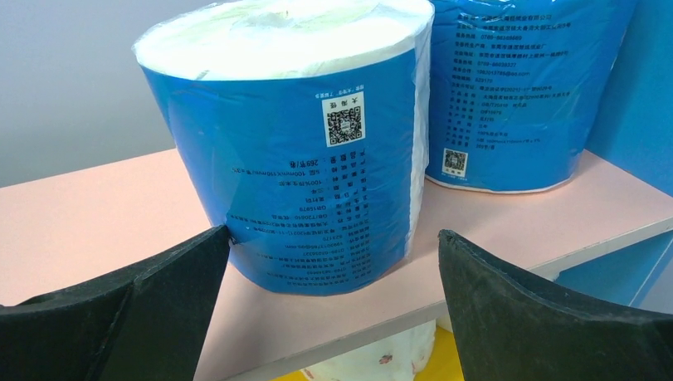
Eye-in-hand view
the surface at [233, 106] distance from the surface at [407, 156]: 6 centimetres
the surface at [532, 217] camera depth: 19 centimetres
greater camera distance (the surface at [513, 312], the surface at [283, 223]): the surface at [283, 223]
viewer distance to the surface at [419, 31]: 11 centimetres
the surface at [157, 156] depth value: 28 centimetres
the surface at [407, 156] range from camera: 13 centimetres
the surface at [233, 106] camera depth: 10 centimetres
